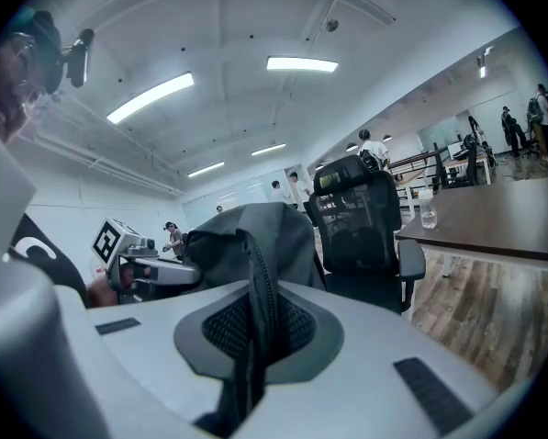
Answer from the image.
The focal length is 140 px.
| camera-nearest of point (334, 93) and point (341, 244) | point (341, 244) |
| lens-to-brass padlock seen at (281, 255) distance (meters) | not in the image |
| chair (x, y) | (364, 230) |
